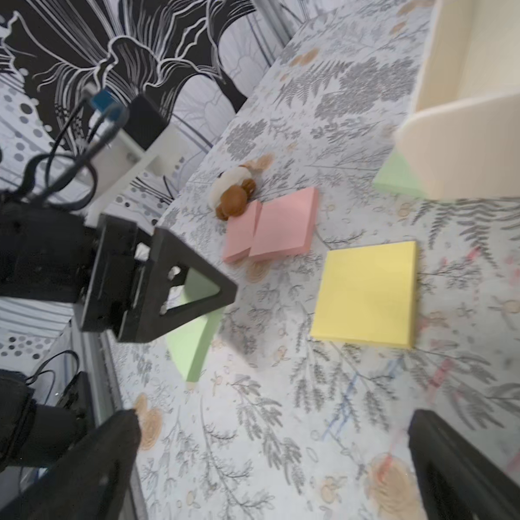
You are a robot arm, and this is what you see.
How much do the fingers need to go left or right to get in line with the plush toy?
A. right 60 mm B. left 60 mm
B. left 60 mm

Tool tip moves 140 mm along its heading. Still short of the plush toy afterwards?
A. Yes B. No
A. Yes

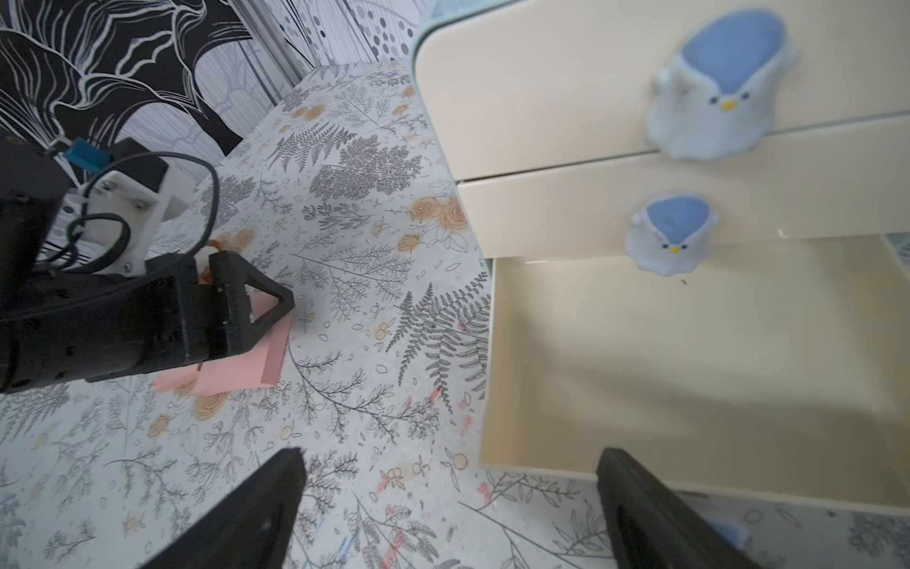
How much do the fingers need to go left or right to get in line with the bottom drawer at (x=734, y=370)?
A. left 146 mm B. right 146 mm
B. right 146 mm

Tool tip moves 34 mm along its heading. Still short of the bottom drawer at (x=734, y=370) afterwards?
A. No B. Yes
B. Yes

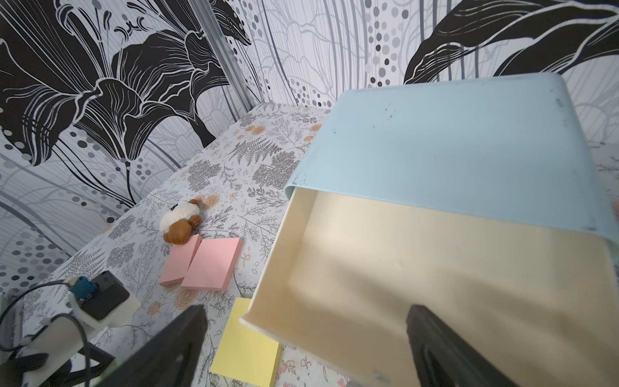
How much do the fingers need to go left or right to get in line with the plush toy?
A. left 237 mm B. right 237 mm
A. left 237 mm

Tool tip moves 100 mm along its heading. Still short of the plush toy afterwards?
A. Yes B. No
A. Yes

